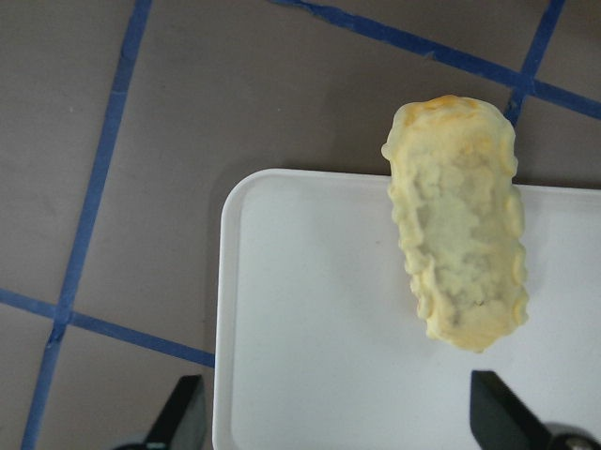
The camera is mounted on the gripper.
The TCP must translate sideways to align with the bread at (x=460, y=225), by 72 millimetres right.
The camera sees the bread at (x=460, y=225) at a depth of 233 millimetres.
